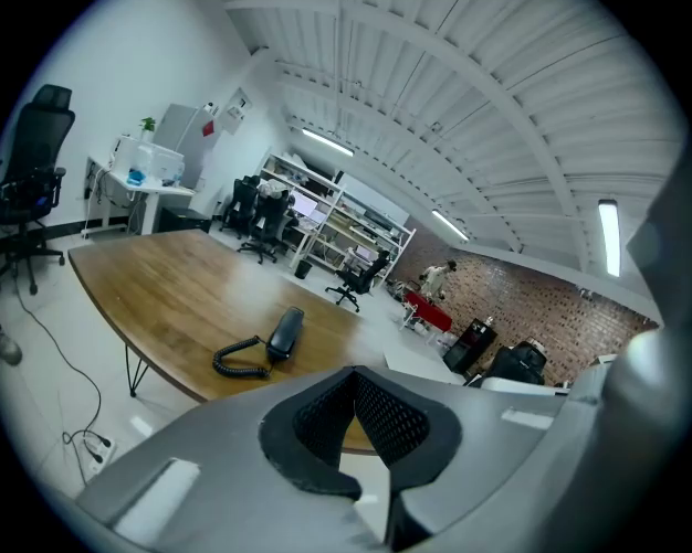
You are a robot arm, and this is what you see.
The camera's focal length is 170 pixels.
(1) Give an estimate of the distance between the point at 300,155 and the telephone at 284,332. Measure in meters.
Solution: 4.56m.
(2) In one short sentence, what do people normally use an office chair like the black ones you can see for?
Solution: People use it to sit on while working at a desk.
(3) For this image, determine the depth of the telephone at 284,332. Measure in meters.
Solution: 0.31m.
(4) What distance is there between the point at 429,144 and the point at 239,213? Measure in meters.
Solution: 2.90m.
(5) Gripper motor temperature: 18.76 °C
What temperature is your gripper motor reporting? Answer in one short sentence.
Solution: My gripper motor is reporting 18.76 °C.
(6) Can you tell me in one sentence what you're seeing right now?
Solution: I see an office-like room with a wooden table in front of my gripper holding a black phone handset with a coiled cord, and desks, shelves, office chairs and a brick wall further back.
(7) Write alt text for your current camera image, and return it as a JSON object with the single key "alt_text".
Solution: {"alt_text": "Fisheye view past a robot gripper of a wooden table in a white-walled workspace with shelves, black office chairs and a brick wall."}
